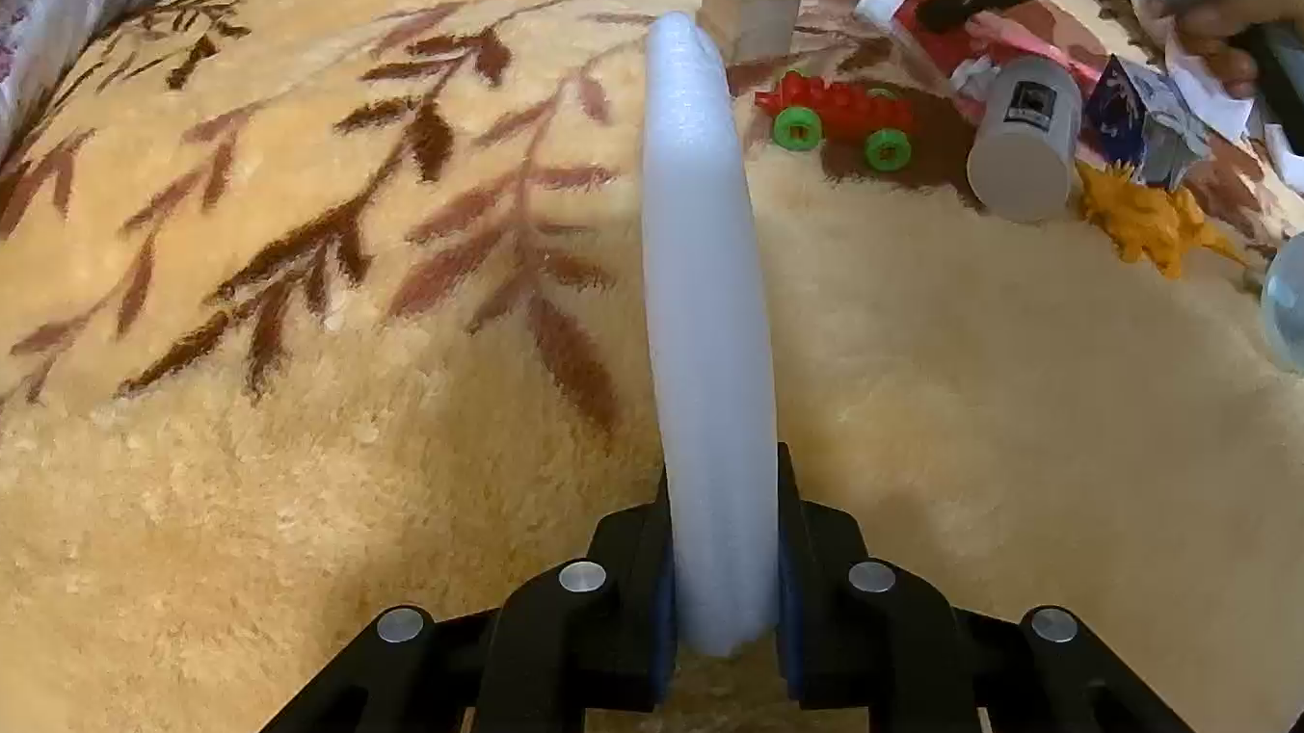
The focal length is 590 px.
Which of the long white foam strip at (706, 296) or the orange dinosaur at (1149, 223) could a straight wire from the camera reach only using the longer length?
The orange dinosaur
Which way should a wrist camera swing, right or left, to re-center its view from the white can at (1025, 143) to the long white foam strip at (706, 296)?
Left
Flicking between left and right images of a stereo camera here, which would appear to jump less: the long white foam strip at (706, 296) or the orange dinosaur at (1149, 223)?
The orange dinosaur
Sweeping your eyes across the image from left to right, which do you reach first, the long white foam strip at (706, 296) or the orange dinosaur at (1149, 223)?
The long white foam strip
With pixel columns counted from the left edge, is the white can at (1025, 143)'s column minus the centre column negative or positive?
Positive
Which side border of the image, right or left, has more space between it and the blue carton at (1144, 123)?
Left
